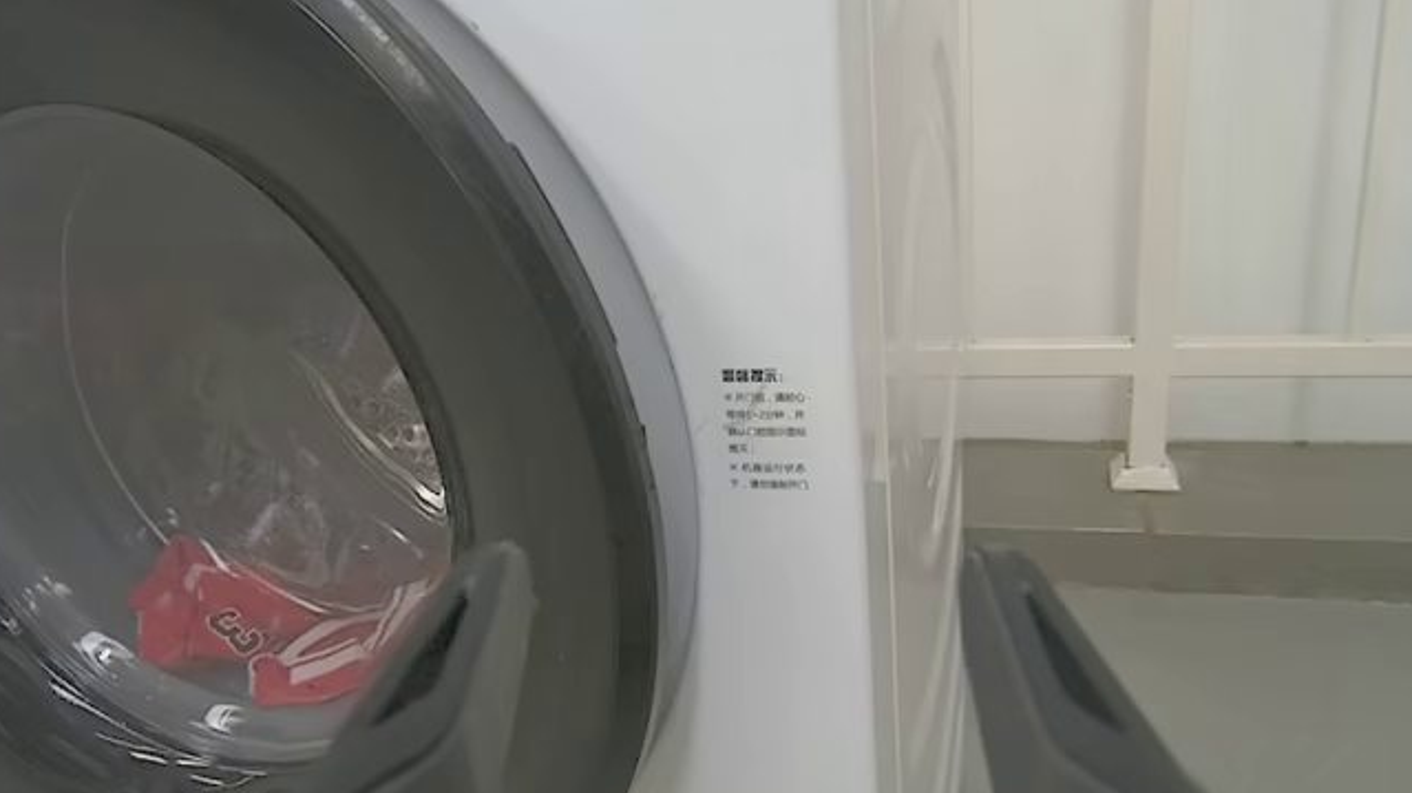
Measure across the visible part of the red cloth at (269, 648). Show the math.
Physical span ≈ 6.5 cm
Edge pixels: (260, 702), (282, 583)
Span in the image = √((282 - 260)² + (702 - 583)²) = 121 px
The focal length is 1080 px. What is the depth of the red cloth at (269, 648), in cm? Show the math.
Depth = focal length × physical span / span in the image = 1080 × 6.5 / 121 = 58.0 cm
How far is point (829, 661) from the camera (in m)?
0.41
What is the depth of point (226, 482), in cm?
56.6
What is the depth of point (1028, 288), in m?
1.35
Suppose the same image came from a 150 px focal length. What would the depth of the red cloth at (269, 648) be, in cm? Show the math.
Depth = focal length × physical span / span in the image = 150 × 6.5 / 121 = 8.1 cm
